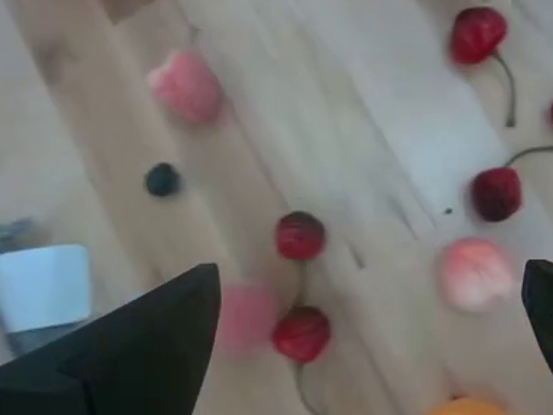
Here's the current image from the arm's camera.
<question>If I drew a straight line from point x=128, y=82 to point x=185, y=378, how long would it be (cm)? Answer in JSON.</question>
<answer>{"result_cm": 18.1}</answer>
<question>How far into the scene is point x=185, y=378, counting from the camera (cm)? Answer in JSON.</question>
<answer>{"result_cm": 8.9}</answer>
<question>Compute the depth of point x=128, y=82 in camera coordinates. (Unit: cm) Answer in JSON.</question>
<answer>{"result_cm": 23.5}</answer>
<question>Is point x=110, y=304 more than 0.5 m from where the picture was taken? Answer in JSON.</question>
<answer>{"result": false}</answer>
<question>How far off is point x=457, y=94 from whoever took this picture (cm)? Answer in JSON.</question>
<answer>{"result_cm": 20.3}</answer>
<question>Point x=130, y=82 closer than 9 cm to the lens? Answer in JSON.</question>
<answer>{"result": false}</answer>
